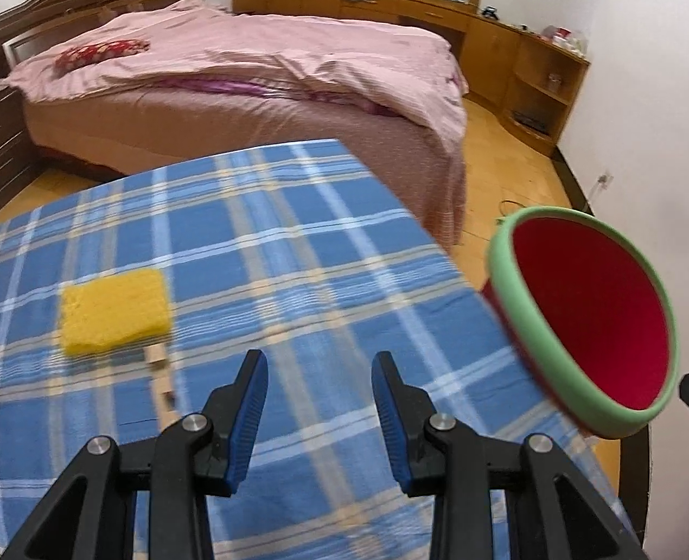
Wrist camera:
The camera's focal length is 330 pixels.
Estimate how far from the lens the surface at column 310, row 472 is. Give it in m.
About 0.146 metres.
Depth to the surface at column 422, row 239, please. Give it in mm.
Around 272 millimetres.
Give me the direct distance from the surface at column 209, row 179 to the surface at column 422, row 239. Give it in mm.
About 204 millimetres, straight-line.
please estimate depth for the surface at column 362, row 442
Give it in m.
The depth is 0.160 metres.
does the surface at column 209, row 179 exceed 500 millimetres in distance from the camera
nope
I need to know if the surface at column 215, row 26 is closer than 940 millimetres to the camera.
nope
